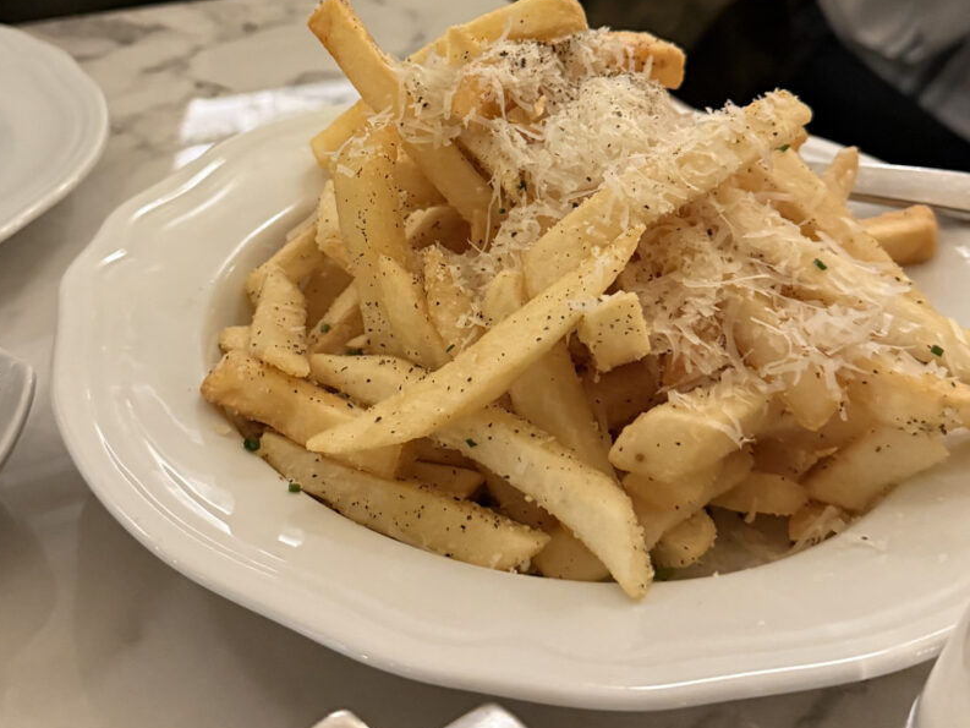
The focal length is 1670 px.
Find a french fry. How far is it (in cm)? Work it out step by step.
Pixel: (518, 465)
Endpoints: (318, 355), (651, 565)
Apparent size = sqrt((651 - 318)^2 + (565 - 355)^2) = 394 px
True size: about 8.8 cm
Depth = focal length * true size / apparent size = 1670 * 8.8 / 394 = 37.3 cm
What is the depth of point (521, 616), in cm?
35.3
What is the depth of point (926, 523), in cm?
37.4
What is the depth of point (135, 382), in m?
0.419
